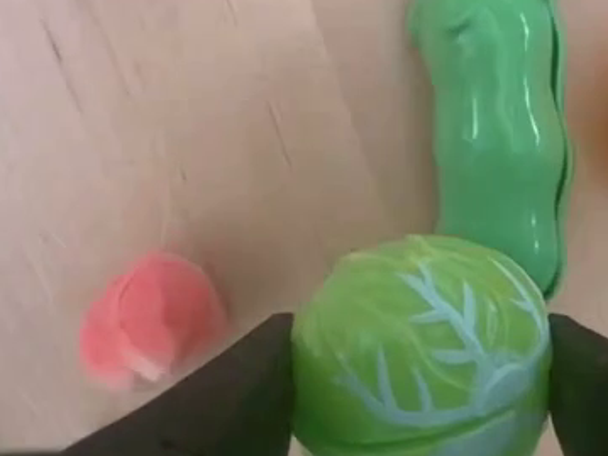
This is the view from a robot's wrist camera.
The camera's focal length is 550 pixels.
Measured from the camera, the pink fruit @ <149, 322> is twelve centimetres away.
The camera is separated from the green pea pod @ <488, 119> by eleven centimetres.
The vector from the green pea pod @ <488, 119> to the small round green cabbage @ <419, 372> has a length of six centimetres.
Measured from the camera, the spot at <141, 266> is thirteen centimetres away.
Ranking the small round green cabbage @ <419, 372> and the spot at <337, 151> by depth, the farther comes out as the spot at <337, 151>.
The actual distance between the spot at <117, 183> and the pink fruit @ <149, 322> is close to four centimetres.
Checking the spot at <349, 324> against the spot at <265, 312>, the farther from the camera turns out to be the spot at <265, 312>.
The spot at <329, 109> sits thirteen centimetres from the camera.
